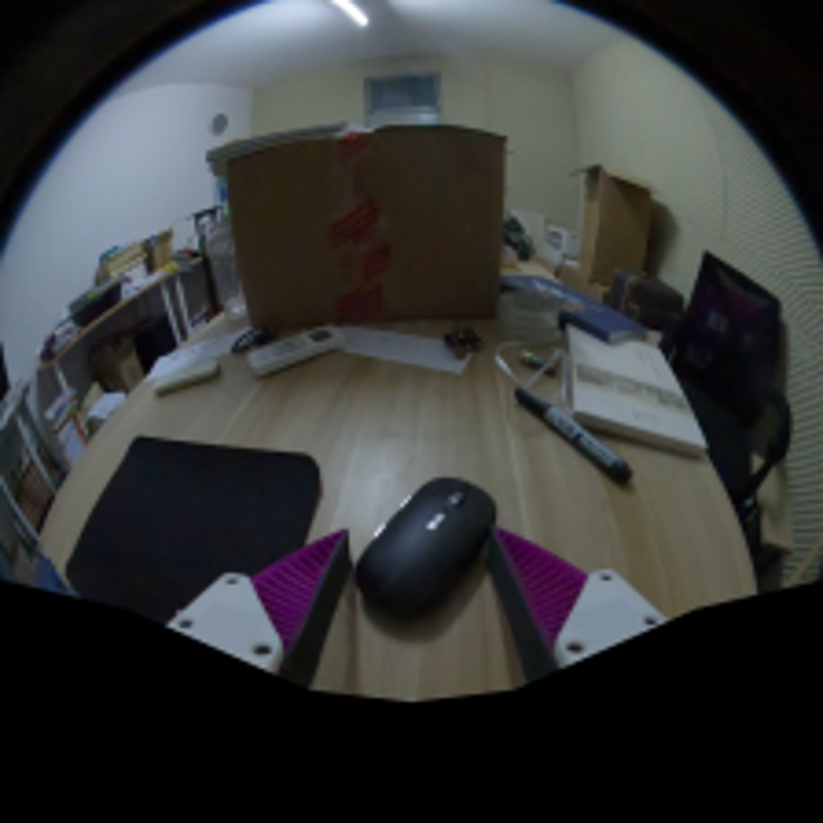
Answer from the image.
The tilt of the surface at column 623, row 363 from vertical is 89 deg.
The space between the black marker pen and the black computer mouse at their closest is 11.4cm.
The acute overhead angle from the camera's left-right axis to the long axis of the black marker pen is 60 deg.
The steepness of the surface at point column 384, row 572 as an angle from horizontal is 23 deg.
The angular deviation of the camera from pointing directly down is 52 deg.
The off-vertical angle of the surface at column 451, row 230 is 1 deg.
